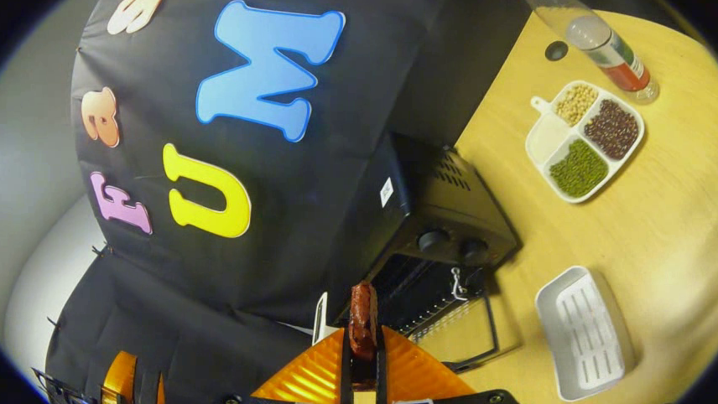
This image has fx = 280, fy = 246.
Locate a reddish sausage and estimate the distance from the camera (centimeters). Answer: (362,320), 11.0 cm
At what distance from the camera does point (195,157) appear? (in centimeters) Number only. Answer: 61.7
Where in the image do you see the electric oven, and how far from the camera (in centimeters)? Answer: (436,245), 28.7 cm
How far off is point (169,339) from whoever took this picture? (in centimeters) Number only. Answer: 88.3
